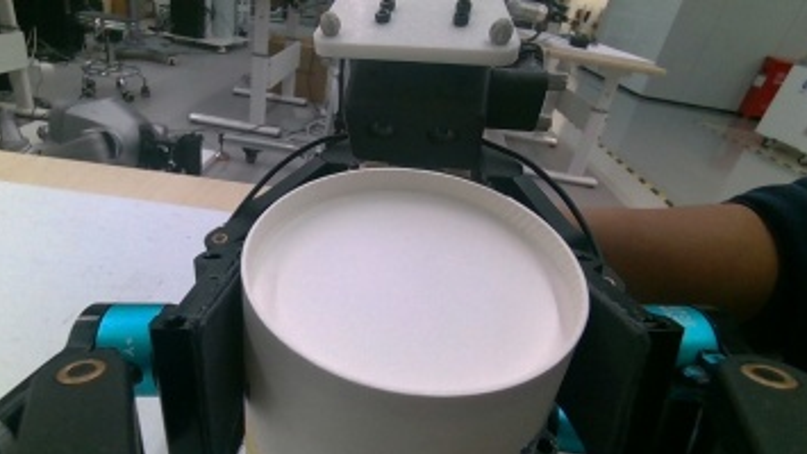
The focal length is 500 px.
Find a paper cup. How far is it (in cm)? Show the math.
Location: (417, 298)
Opposite edges: (246, 356), (569, 356)
Apparent size = 569 - 246 = 323 px
True size ≈ 5.1 cm
Distance = focal length × true size / apparent size = 500 × 5.1 / 323 = 7.9 cm
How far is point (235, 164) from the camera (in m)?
2.24
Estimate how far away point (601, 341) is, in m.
0.08
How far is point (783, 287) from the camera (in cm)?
27.4
